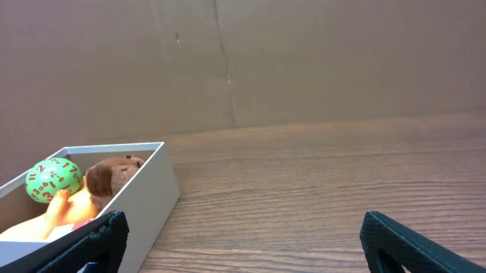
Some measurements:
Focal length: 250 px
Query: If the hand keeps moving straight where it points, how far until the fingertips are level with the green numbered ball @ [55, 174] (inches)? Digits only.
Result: 8.3
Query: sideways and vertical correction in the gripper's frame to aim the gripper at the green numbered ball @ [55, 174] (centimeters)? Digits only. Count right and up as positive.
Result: (-25.9, -11.9)
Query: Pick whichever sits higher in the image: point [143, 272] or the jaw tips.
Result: The jaw tips.
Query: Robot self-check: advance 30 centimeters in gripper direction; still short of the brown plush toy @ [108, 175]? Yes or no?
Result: No.
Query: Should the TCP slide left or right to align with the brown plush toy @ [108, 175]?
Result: left
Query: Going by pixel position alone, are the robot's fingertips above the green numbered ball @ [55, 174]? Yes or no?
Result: No.
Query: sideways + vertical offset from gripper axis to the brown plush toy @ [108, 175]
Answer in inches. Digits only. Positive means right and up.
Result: (-6.6, -4.0)
